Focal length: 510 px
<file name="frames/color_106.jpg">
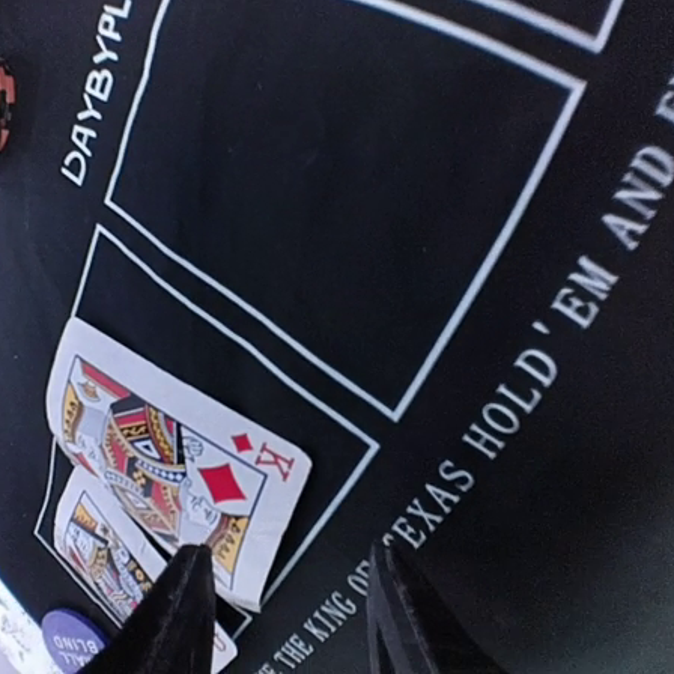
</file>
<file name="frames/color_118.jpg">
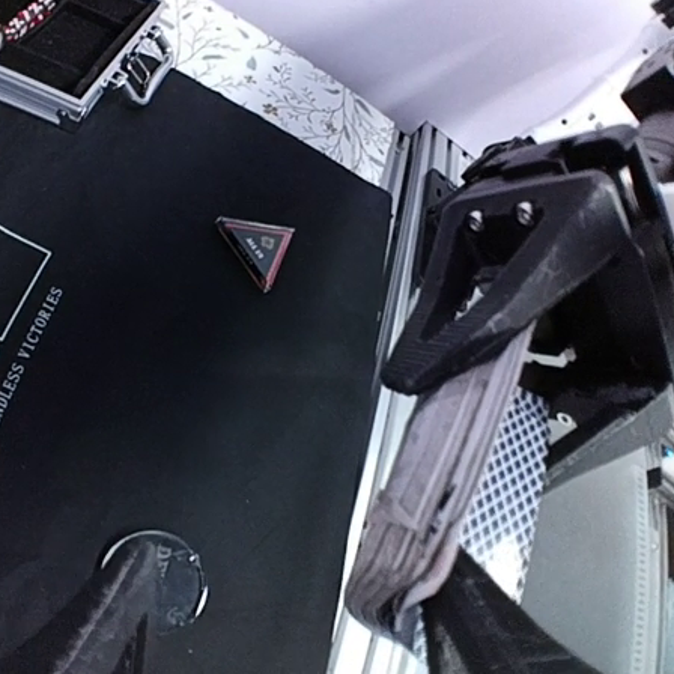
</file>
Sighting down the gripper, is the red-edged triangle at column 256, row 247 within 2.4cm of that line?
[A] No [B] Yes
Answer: A
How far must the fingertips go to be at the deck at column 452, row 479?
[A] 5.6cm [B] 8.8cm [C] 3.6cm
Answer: C
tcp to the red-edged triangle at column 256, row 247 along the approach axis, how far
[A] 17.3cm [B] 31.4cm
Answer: B
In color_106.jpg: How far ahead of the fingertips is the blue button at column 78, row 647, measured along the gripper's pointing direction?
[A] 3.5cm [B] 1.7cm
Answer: A
